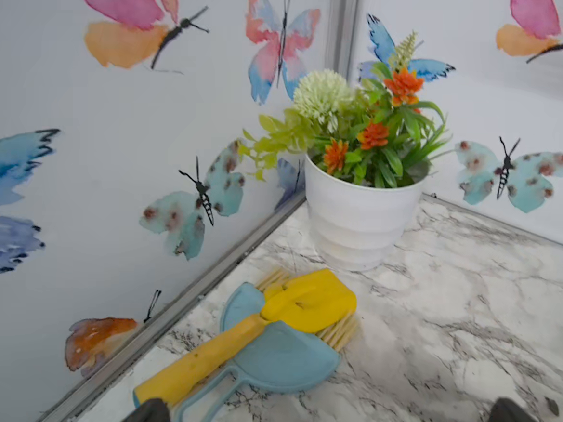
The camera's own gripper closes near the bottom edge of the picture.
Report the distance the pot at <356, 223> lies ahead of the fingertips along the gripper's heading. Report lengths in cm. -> 21.4
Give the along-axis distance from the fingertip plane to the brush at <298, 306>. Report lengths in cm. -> 17.3
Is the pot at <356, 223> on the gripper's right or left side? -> right
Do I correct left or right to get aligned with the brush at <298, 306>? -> left
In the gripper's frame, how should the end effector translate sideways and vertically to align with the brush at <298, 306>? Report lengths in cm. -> 2.3 to the left; 10.6 down
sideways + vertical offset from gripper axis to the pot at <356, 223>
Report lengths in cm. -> 3.2 to the right; 4.8 down
